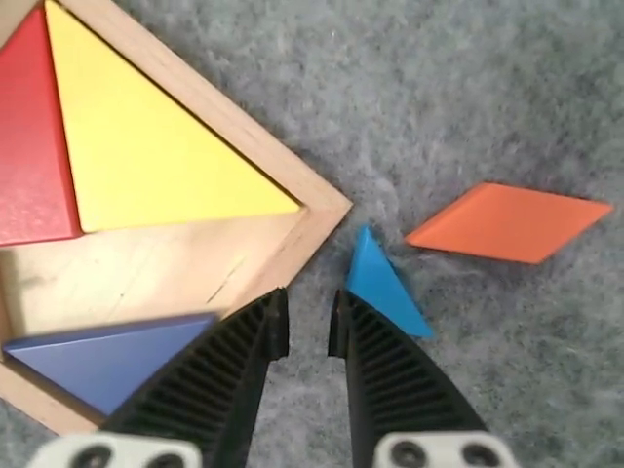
The orange parallelogram at (506, 221): less than 0.093 meters from camera? True or false? Answer: False.
Find the real distance, not the image one, between the yellow triangle at (147, 137) and the red triangle at (35, 147). Answer: 0.03 meters.
Quick sanity check: the light blue triangle at (386, 288) more than 0.32 meters out from the camera? True or false? Answer: False.
Depth estimate for the red triangle at (35, 147), please. Answer: 0.13 meters.
Is the separation between point (354, 46) and the camera under 0.07 meters? True or false? Answer: False.
How far off is the yellow triangle at (147, 137) from whoever took this picture? Answer: 0.13 meters.
What's the depth of the dark blue triangle at (107, 360) in this frame? Answer: 0.14 meters.
